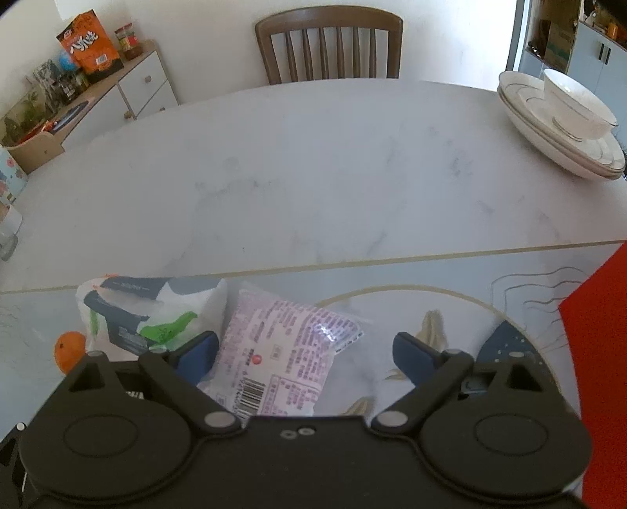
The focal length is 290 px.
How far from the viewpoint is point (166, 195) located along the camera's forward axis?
0.26 meters

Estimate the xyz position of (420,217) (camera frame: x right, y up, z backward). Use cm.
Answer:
(8.6, 3.8, -21.1)

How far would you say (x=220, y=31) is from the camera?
27.15 inches

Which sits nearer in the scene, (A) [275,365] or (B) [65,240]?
(A) [275,365]

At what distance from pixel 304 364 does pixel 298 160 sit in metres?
0.20

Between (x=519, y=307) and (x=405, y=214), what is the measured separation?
112 millimetres

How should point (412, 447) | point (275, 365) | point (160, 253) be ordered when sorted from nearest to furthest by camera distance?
point (412, 447) → point (275, 365) → point (160, 253)

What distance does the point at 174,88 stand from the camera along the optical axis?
2.814 feet

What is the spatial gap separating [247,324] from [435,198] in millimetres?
179

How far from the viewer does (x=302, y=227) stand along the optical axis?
0.718ft

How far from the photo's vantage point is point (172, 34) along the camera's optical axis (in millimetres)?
665

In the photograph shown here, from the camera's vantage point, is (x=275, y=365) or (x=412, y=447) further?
(x=275, y=365)

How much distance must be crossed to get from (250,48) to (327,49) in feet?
0.85

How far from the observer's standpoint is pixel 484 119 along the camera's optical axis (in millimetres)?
276

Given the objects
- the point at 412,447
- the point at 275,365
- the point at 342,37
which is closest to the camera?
the point at 412,447

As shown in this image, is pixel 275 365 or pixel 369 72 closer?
pixel 275 365

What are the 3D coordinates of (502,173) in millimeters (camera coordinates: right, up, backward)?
(190, 92, -228)

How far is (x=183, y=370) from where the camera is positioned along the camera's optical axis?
9.7 centimetres

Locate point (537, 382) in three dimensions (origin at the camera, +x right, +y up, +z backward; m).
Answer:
(0.065, -0.033, -0.059)

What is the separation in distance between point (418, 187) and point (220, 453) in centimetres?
23.6

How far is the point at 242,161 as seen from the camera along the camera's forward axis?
0.883 ft

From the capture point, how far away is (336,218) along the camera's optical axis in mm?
219

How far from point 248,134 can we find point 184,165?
7.8cm
